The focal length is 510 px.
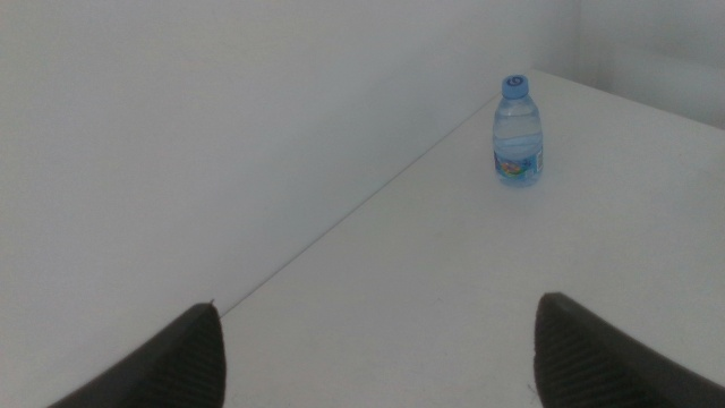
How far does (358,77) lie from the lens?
67.1 cm

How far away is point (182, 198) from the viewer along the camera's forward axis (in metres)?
0.59

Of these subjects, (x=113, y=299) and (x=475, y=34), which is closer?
(x=113, y=299)

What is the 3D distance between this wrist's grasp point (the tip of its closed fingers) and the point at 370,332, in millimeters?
537

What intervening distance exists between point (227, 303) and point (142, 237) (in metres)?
0.17

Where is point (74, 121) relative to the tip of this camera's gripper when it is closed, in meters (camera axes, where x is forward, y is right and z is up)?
(0.359, -0.276, 0.108)

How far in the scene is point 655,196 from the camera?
0.66m

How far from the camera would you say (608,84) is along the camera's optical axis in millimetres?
1009

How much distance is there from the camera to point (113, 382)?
0.08m

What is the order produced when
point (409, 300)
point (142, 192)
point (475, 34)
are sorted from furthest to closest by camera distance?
point (475, 34) → point (409, 300) → point (142, 192)

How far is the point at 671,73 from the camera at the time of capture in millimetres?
889

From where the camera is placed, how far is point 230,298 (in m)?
0.71

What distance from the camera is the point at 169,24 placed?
1.610 ft

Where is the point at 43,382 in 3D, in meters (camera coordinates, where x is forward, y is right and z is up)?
(0.585, -0.370, -0.200)

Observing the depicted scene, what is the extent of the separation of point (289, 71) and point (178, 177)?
175 millimetres

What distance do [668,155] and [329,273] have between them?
489mm

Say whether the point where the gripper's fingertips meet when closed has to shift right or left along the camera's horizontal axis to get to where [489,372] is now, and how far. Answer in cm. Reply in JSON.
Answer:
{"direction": "right", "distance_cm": 13.0}

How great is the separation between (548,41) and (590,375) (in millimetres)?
922

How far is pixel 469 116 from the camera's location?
86.3 cm

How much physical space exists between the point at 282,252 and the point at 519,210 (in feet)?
1.10

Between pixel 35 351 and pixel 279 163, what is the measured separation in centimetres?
34.2

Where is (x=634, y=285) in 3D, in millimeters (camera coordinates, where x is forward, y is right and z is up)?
(585, 303, -88)

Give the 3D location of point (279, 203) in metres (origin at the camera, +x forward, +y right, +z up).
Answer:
(0.686, -0.119, 0.005)

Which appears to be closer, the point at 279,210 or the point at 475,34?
the point at 279,210

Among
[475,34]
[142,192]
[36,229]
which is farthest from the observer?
[475,34]

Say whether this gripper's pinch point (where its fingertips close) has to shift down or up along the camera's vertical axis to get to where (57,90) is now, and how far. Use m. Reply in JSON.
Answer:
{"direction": "up", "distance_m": 0.132}

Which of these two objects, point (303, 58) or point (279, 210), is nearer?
point (303, 58)
